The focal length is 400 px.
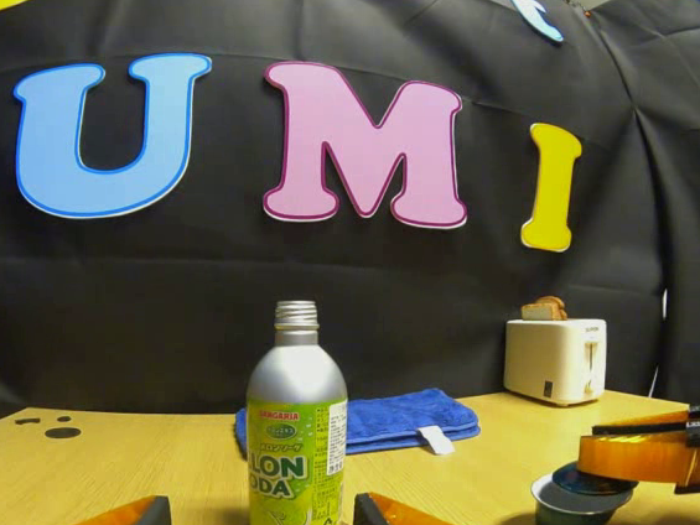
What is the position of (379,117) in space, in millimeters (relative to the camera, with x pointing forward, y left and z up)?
(564, -54, 249)

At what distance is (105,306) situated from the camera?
445 mm

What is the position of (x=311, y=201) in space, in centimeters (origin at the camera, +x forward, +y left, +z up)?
(52.2, 4.9, 9.3)

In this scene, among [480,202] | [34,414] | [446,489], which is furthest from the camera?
[480,202]

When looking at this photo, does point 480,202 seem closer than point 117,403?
No

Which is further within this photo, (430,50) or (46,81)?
(430,50)

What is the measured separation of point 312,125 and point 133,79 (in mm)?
276

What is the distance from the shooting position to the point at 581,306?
2.153ft

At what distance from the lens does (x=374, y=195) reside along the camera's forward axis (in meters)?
0.544

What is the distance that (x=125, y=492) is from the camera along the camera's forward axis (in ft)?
0.744

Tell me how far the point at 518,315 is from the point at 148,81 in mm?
698

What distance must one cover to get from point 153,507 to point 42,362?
1.574ft

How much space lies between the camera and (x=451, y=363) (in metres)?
0.578

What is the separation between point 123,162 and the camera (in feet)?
1.459

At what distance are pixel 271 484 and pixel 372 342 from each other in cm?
37.7

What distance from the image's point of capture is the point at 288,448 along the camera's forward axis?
0.176m

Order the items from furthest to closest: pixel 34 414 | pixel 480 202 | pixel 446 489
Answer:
pixel 480 202, pixel 34 414, pixel 446 489

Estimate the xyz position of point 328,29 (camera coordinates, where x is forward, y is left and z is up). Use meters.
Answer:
(0.560, 0.008, 0.448)

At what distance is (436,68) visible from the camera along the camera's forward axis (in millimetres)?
616

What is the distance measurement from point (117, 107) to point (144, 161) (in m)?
0.118

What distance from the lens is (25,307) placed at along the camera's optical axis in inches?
16.07

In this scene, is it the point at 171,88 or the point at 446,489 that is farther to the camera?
the point at 171,88

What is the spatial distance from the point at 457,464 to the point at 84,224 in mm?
543
